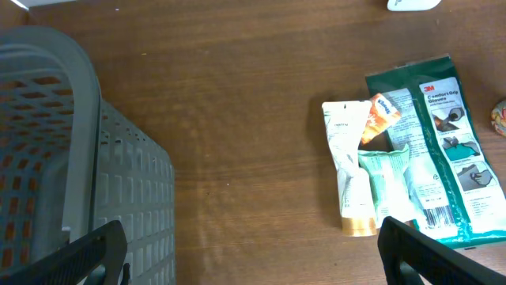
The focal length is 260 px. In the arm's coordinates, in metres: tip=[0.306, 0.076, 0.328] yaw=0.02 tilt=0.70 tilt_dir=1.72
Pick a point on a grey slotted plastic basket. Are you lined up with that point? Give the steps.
Grey slotted plastic basket: at (87, 171)
Where the gripper would land if lowered straight down: (273, 211)
Gap right in the image ≈ -0.113 m
Gap up in the image ≈ 0.030 m
Image right, in the arm's axes = (cos(yaw), sin(yaw)) = (cos(0.02), sin(0.02)) = (1.000, 0.020)
Image up, in the arm's axes = (-sin(yaw), cos(yaw)) = (-0.020, 1.000)
Move = gap right · image right + gap up · image up = -0.113 · (1.000, 0.020) + 0.030 · (-0.020, 1.000) = (-0.114, 0.028) m
New position = tip + move = (0.306, 0.076) + (-0.114, 0.028) = (0.192, 0.104) m
Distance to move = √((-0.114)² + 0.028²) = 0.117 m
Lined up (within 0.02 m)? 0.117 ≥ 0.02, so no
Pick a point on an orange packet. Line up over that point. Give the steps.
Orange packet: at (383, 118)
Where the gripper would land if lowered straight down: (273, 211)
Gap right in the image ≈ 0.178 m
Gap up in the image ≈ 0.147 m
Image right, in the arm's axes = (cos(yaw), sin(yaw)) = (cos(0.02), sin(0.02)) = (1.000, 0.020)
Image up, in the arm's axes = (-sin(yaw), cos(yaw)) = (-0.020, 1.000)
Move = gap right · image right + gap up · image up = 0.178 · (1.000, 0.020) + 0.147 · (-0.020, 1.000) = (0.175, 0.151) m
New position = tip + move = (0.306, 0.076) + (0.175, 0.151) = (0.481, 0.227) m
Distance to move = √(0.175² + 0.151²) = 0.231 m
Already lined up (within 0.02 m)? 0.231 ≥ 0.02, so no
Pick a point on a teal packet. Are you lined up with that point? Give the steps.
Teal packet: at (452, 181)
Where the gripper would land if lowered straight down: (273, 211)
Gap right in the image ≈ 0.274 m
Gap up in the image ≈ 0.049 m
Image right, in the arm's axes = (cos(yaw), sin(yaw)) = (cos(0.02), sin(0.02)) = (1.000, 0.020)
Image up, in the arm's axes = (-sin(yaw), cos(yaw)) = (-0.020, 1.000)
Move = gap right · image right + gap up · image up = 0.274 · (1.000, 0.020) + 0.049 · (-0.020, 1.000) = (0.273, 0.054) m
New position = tip + move = (0.306, 0.076) + (0.273, 0.054) = (0.579, 0.130) m
Distance to move = √(0.273² + 0.054²) = 0.278 m
Lined up (within 0.02 m)? 0.278 ≥ 0.02, so no
